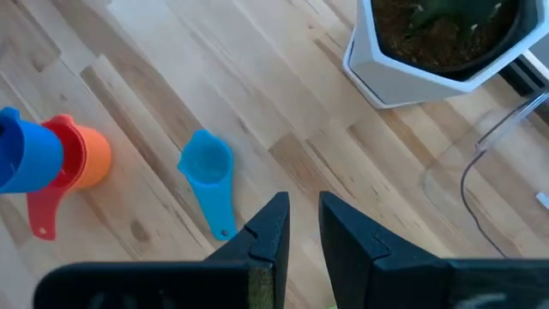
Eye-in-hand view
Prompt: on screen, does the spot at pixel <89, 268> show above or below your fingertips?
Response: Below.

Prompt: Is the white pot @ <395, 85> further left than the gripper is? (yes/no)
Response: No.

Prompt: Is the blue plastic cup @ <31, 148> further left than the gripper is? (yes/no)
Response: Yes.

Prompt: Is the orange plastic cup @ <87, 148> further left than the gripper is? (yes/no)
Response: Yes.

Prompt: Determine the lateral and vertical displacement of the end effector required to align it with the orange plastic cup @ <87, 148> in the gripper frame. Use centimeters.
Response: Left by 23.4 centimeters, down by 4.8 centimeters.

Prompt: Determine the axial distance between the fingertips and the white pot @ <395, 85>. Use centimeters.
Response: 16.2 centimeters.

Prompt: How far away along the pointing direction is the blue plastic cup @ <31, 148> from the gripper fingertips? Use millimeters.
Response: 145 millimeters.

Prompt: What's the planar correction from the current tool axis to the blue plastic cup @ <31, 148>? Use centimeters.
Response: Left by 24.2 centimeters, down by 2.8 centimeters.

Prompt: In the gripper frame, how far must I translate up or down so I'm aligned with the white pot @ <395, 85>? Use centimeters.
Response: Up by 2.7 centimeters.

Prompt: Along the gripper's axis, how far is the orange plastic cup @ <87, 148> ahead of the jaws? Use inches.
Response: 8.0 inches.

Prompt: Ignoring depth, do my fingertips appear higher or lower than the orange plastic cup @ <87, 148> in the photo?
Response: Lower.

